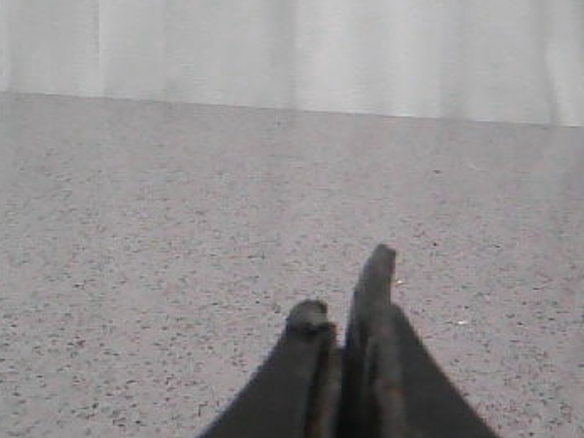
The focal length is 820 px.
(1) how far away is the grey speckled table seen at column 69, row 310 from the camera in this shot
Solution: Maybe 15.2 inches.
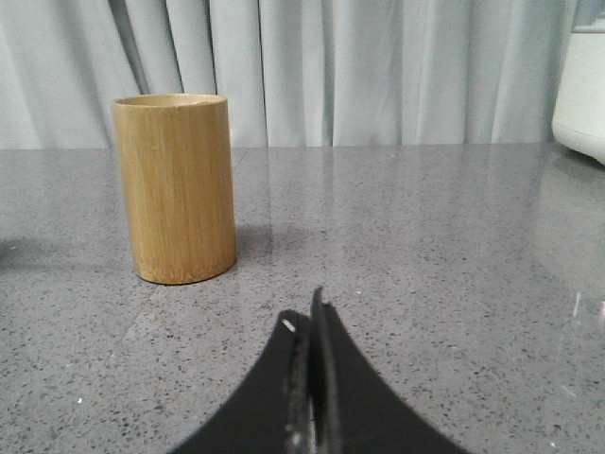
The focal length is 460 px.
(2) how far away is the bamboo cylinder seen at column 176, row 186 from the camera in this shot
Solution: Maybe 12.6 inches.
